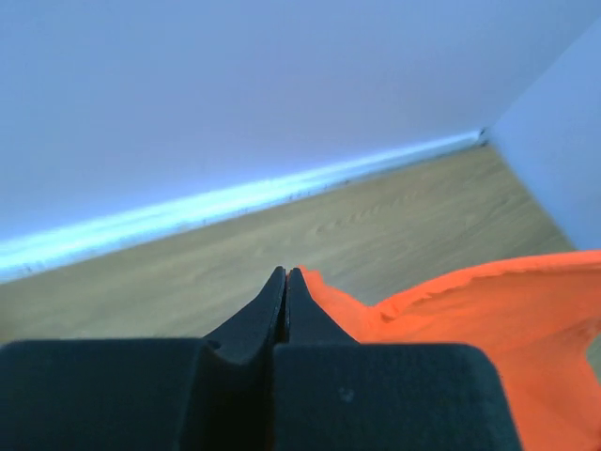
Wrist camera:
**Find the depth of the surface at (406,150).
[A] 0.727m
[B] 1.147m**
A

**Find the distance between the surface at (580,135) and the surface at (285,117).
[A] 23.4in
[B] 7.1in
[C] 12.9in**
A

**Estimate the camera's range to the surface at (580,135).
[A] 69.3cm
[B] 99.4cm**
A

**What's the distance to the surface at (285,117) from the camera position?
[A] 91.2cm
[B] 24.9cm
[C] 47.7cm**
C

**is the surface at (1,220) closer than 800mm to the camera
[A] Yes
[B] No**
A

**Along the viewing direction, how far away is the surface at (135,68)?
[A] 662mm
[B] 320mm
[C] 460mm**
B

